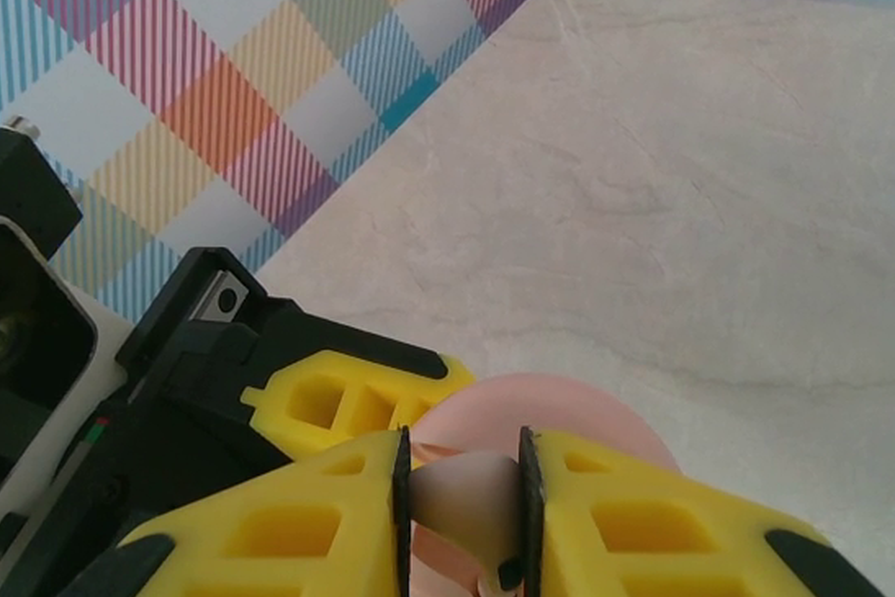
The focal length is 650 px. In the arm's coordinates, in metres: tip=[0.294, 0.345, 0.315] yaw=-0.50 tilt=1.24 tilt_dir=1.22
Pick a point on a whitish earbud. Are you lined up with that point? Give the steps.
Whitish earbud: at (472, 502)
Going straight down, the gripper lands at: (465, 465)
Gap right in the picture ≈ 0.004 m
Gap up in the picture ≈ -0.008 m
Picture right, in the arm's axes = (cos(yaw), sin(yaw)) = (cos(-0.50), sin(-0.50)) = (0.878, -0.479)
Picture up, in the arm's axes = (-sin(yaw), cos(yaw)) = (0.479, 0.878)
Move = gap right × picture right + gap up × picture up = 0.004 × (0.878, -0.479) + (-0.008) × (0.479, 0.878) = (0.000, -0.009) m
Target = tip + move = (0.294, 0.345) + (0.000, -0.009) = (0.294, 0.336) m
Distance to move = √(0.000² + (-0.009)²) = 0.009 m
Lined up (within 0.02 m)? 0.009 < 0.02, so yes
